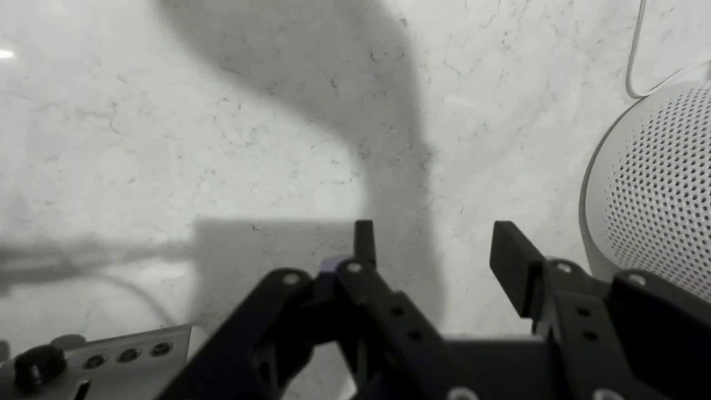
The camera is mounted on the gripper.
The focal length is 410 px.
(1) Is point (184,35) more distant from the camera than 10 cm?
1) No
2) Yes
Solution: 2)
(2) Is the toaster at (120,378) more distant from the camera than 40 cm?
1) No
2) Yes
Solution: 1)
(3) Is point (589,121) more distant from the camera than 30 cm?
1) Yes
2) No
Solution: 1)
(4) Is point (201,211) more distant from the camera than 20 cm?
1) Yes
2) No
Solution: 1)
